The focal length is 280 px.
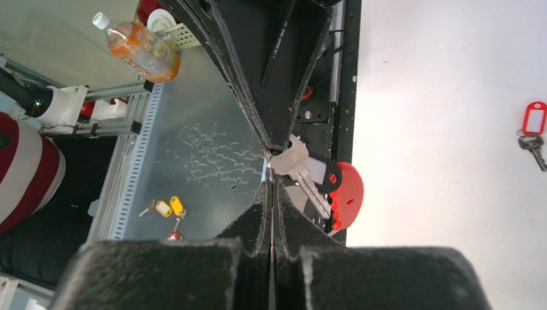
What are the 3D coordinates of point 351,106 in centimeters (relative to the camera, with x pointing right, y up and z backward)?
(13.8, 8.9, -50.8)

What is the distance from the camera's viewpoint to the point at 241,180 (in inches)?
21.40

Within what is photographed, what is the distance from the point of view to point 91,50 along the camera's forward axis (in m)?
1.518

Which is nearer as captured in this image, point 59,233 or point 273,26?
point 273,26

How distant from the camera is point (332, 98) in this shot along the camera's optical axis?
20.37 inches

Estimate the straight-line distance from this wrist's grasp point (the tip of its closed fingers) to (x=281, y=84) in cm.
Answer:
5.6

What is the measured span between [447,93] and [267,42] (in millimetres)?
413

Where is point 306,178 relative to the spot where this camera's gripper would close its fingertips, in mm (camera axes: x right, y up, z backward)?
(20, 3, -21)

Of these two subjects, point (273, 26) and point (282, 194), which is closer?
point (282, 194)

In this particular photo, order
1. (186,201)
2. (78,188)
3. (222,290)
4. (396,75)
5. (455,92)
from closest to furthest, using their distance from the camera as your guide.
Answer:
1. (222,290)
2. (455,92)
3. (396,75)
4. (186,201)
5. (78,188)

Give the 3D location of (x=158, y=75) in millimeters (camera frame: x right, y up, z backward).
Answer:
(-294, 198, -693)

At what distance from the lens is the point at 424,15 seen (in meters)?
0.499

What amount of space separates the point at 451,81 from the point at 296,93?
40.7 cm

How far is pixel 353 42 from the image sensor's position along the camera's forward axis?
0.544 m

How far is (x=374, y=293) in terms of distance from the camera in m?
0.030

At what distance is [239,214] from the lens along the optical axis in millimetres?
523

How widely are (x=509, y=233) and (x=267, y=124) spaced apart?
0.392m

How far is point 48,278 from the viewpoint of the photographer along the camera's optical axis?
67.7cm

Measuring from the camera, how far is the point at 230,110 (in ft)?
1.998

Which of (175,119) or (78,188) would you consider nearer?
(175,119)

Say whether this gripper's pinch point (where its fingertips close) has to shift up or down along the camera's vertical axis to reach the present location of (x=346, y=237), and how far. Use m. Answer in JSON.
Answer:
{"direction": "down", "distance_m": 0.114}

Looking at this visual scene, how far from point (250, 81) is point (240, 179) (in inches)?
16.39

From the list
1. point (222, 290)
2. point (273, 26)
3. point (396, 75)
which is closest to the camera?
point (222, 290)

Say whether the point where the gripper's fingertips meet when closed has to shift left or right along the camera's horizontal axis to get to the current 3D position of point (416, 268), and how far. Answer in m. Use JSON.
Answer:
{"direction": "right", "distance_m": 0.018}

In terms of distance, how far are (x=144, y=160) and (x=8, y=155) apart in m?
0.343

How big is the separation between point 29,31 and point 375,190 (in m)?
1.953

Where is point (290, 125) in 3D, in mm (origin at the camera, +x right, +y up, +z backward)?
(8, 17, -159)
